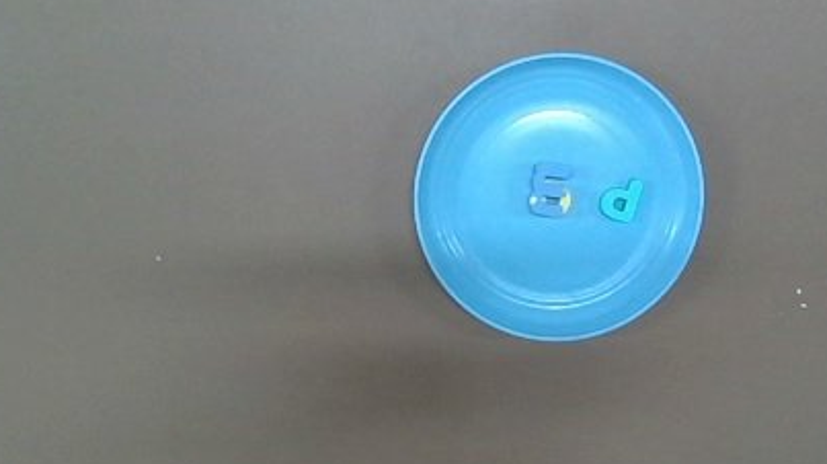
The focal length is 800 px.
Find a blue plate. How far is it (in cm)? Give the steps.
Pixel: (559, 181)
Endpoints: (415, 197), (702, 197)
Size in pixels = 702 - 415 = 287 px
Actual size ≈ 19.6 cm
Depth = focal length · actual size / size in pixels = 800 · 19.6 / 287 = 54.6 cm
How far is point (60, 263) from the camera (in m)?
0.553
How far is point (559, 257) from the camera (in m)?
0.563
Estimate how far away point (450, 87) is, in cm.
55.0
